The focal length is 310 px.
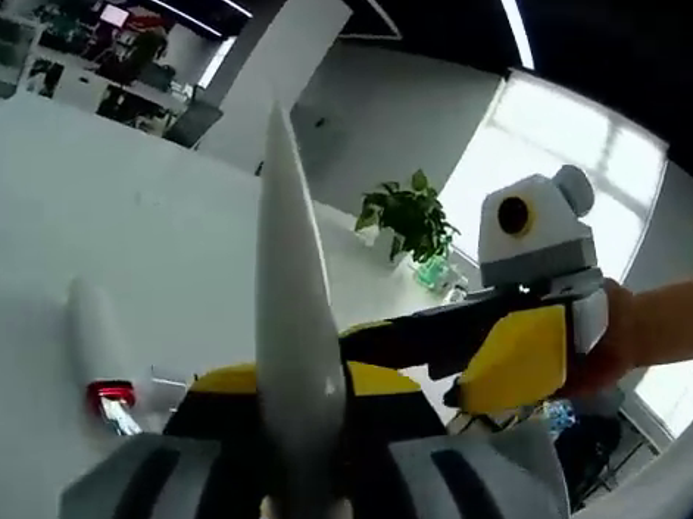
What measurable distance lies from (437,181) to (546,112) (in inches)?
47.66

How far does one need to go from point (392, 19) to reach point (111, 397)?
11.778 ft

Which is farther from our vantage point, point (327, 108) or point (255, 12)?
point (327, 108)

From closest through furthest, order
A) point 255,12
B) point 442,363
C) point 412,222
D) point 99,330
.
point 442,363, point 99,330, point 412,222, point 255,12

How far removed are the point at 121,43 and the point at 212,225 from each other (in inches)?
173.21

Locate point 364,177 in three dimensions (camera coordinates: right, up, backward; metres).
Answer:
(0.181, 0.798, -2.957)

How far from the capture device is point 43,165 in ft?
1.047

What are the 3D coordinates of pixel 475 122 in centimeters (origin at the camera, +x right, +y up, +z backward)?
(119.7, 117.4, -241.8)

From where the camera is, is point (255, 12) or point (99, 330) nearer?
point (99, 330)

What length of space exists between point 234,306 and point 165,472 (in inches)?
14.64

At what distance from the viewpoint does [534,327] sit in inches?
3.00

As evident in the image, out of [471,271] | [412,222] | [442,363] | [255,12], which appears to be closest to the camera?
[442,363]

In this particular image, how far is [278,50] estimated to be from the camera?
2.355m

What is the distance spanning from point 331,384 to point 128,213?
484 mm

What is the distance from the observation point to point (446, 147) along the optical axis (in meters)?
2.545

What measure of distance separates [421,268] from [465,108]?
1.998 m

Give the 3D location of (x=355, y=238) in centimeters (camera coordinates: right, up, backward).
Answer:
(3.5, 8.1, -122.2)

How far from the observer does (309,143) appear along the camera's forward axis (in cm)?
339.3

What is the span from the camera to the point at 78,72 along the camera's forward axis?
119.3 centimetres

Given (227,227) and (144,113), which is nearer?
(227,227)

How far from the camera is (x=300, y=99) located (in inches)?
141.25

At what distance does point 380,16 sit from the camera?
101.68 inches

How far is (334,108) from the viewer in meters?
3.278
